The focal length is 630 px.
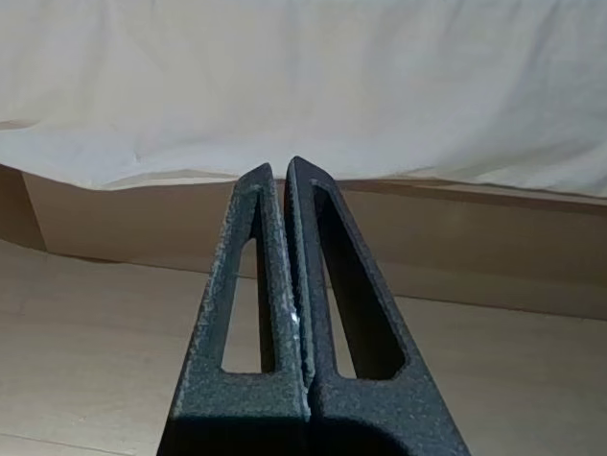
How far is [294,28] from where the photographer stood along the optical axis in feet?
2.073

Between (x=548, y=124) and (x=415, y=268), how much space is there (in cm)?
34.2

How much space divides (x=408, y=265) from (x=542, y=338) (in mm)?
226

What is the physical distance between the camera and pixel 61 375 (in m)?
0.862

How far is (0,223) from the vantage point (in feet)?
3.418

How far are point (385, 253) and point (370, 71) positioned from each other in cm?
35.5

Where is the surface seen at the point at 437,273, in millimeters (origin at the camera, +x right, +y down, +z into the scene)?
(196, 67, 967)

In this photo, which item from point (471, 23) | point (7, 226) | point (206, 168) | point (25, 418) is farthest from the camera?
point (7, 226)

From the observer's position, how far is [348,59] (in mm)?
648

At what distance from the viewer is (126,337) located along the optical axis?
3.004 feet

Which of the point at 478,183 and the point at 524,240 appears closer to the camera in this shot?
the point at 478,183

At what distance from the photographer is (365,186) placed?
84.7 centimetres

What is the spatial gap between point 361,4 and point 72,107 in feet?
1.146

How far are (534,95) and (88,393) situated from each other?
674 millimetres

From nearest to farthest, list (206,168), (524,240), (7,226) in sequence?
1. (206,168)
2. (524,240)
3. (7,226)

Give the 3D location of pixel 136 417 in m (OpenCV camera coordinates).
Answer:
(-0.229, 0.257, 0.834)

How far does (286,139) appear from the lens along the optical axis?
2.332 feet

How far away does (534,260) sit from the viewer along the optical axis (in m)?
0.930

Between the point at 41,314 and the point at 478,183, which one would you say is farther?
the point at 41,314

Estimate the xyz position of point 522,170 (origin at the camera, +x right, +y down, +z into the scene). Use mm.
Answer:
(238, -64, 725)

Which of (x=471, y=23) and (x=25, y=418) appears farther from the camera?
(x=25, y=418)

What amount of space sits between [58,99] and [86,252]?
36.4cm

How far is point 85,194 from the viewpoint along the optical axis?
35.73 inches
